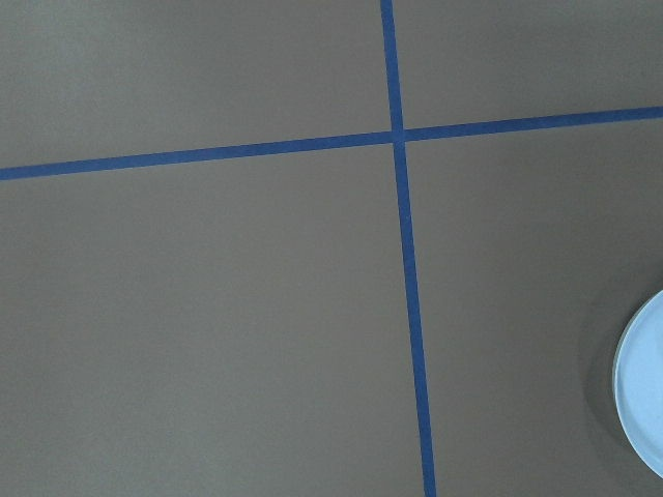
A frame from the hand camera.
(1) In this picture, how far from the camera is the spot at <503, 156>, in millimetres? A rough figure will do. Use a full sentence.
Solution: The distance from the camera to the spot at <503, 156> is 399 mm.
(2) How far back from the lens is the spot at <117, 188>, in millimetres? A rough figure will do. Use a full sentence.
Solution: The spot at <117, 188> is at a depth of 410 mm.
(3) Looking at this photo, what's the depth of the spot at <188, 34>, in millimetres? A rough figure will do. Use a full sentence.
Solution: The scene depth at the spot at <188, 34> is 407 mm.
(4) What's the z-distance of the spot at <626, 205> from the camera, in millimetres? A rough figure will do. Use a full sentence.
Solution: In camera coordinates, the spot at <626, 205> has a depth of 396 mm.
